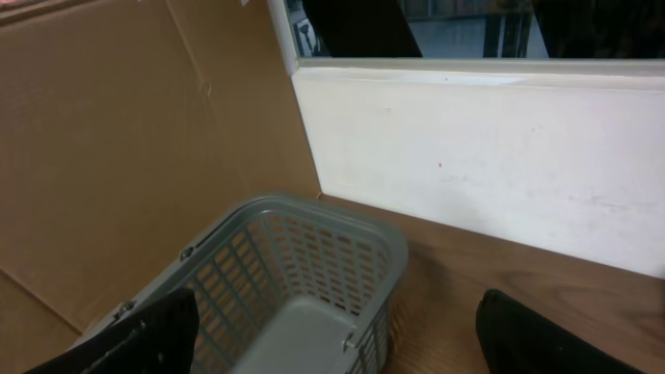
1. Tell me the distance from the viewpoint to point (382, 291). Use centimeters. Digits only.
37.8
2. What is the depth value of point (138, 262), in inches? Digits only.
22.3
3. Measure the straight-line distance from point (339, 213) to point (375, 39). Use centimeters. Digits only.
38.3
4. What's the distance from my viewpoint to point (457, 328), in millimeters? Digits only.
609
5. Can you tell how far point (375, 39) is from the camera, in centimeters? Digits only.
67.3
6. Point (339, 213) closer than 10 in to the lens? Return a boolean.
false
